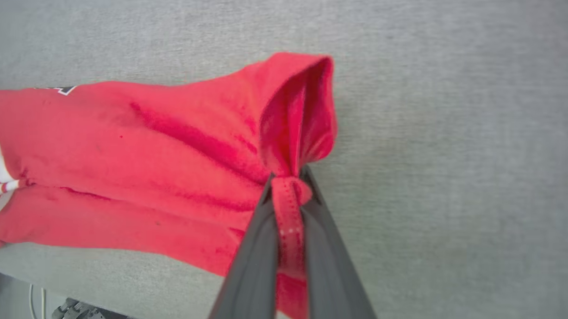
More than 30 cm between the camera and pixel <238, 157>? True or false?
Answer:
False.
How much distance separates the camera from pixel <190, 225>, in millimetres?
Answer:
165
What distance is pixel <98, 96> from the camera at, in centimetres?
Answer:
18.2
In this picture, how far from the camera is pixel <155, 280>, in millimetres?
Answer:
186
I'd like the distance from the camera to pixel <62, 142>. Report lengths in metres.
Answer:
0.185
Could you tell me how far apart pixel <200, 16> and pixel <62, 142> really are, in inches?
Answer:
6.1
